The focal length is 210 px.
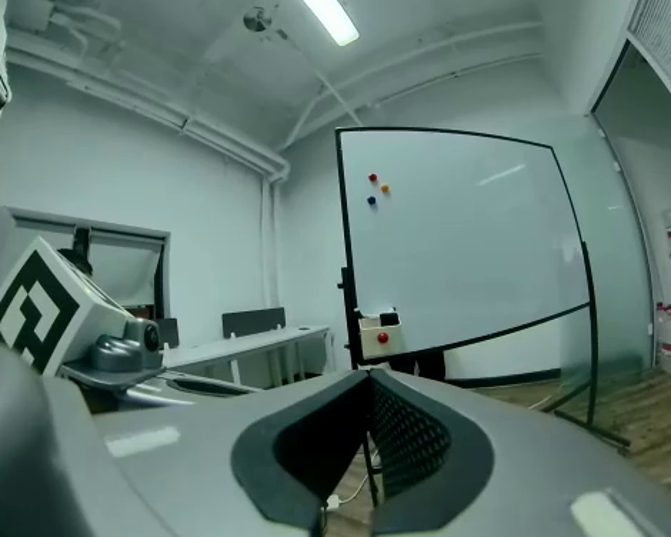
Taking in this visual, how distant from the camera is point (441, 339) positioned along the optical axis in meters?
0.67

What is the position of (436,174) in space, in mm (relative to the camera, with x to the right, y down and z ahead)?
(387, -373, 748)

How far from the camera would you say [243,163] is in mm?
2536

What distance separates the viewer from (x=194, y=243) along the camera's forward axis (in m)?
2.02

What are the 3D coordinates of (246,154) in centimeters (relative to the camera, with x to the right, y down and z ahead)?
(-105.0, -127.9, 227.1)

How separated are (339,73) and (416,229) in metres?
2.46

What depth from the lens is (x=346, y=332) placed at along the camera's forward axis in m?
2.42

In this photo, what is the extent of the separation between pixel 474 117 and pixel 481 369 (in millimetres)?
2557

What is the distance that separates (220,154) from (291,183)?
99.3 centimetres

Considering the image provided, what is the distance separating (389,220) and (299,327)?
2.13 metres

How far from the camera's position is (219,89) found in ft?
6.37

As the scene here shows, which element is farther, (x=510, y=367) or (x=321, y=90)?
(x=321, y=90)

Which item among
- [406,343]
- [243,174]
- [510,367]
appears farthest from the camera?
[243,174]

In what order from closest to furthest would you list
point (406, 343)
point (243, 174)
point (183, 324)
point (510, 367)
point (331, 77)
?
point (406, 343)
point (510, 367)
point (183, 324)
point (331, 77)
point (243, 174)

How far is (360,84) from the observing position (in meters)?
2.12

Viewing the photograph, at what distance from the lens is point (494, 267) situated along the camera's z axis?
690 millimetres

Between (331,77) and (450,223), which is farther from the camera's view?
(331,77)

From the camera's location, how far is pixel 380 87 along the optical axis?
79.75 inches

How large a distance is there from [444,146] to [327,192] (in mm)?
1957

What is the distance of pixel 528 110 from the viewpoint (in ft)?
4.40

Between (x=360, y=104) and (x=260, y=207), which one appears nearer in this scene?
(x=360, y=104)

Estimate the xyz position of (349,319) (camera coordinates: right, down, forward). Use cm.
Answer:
(4.2, 16.5, 69.0)

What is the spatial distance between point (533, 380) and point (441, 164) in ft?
6.85
